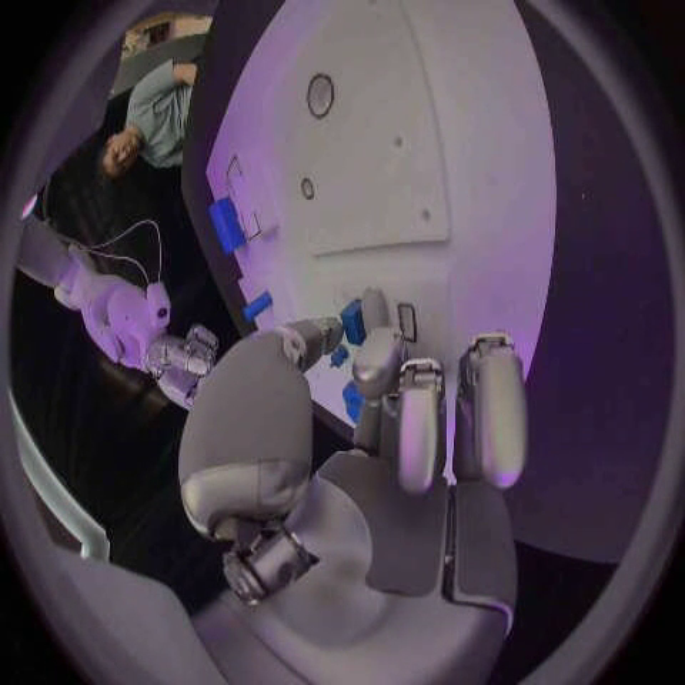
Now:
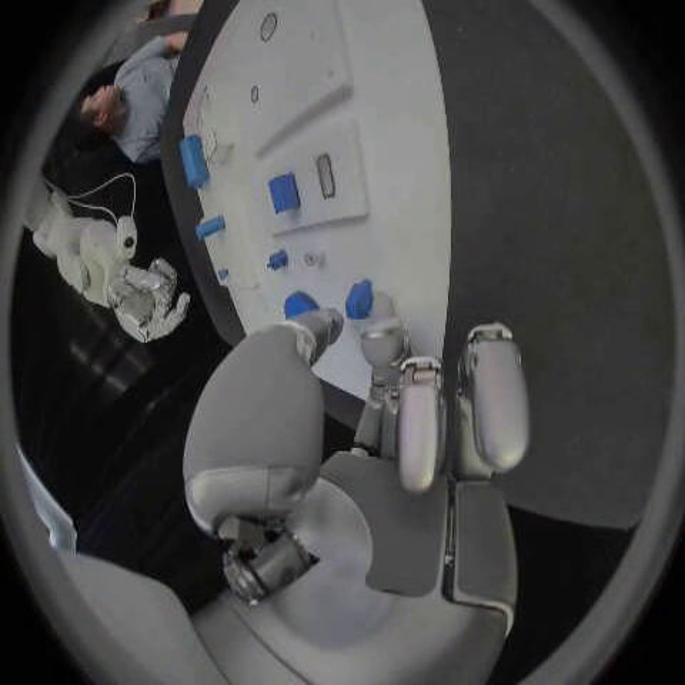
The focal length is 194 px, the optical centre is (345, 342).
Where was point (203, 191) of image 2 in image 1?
[241, 255]
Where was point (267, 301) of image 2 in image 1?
[322, 375]
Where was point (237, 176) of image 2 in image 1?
[287, 263]
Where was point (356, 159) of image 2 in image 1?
[444, 319]
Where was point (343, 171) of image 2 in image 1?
[428, 325]
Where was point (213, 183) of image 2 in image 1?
[254, 256]
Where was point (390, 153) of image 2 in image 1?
[480, 322]
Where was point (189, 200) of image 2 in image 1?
[222, 251]
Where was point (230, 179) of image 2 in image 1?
[277, 261]
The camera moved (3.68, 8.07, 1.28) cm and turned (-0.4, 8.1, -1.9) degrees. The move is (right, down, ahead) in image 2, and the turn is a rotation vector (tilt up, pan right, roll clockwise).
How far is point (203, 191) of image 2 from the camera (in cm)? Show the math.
Same point in image 1: (241, 255)
Lens distortion: too large to triangulate
Depth by eye ≈ 23.1 cm
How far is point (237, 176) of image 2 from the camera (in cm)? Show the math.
Same point in image 1: (287, 263)
Lens distortion: too large to triangulate
Depth by eye ≈ 16.8 cm
